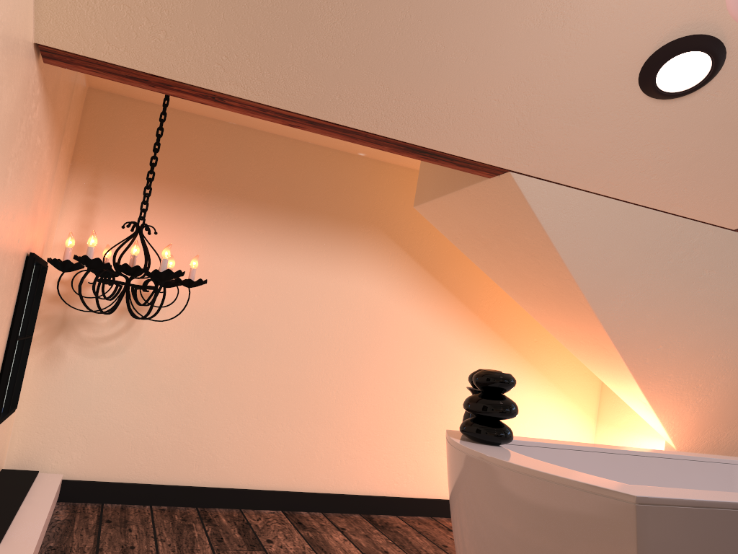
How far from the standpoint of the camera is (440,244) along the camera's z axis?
3.64 m

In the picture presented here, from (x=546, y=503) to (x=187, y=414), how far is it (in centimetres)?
214

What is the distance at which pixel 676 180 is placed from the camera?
92.0 inches

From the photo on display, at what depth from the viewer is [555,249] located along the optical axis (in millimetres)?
2490

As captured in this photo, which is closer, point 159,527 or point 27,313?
point 27,313

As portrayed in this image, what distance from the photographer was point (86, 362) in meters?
2.96

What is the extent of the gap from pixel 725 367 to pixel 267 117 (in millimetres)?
2526

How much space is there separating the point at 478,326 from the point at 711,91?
1.94 meters

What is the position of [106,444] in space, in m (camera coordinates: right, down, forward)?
(-1.23, 0.67, 2.99)

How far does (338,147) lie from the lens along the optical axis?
3413 mm

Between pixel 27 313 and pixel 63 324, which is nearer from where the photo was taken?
pixel 27 313

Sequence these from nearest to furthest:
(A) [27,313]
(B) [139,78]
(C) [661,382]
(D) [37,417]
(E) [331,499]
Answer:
(B) [139,78] → (A) [27,313] → (D) [37,417] → (C) [661,382] → (E) [331,499]

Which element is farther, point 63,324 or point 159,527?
point 63,324

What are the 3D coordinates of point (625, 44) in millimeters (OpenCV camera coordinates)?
(739, -742, 1836)

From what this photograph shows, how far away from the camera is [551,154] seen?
7.17 ft

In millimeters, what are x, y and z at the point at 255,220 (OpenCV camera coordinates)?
(-580, -420, 3264)

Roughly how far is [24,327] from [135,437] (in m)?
0.82

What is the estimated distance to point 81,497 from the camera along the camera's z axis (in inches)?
116

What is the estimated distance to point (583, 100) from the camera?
200 centimetres

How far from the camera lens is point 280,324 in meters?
3.29

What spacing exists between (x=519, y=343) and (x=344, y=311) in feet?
3.66

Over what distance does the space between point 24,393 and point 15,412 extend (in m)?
0.09

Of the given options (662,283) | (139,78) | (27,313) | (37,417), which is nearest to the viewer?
(139,78)
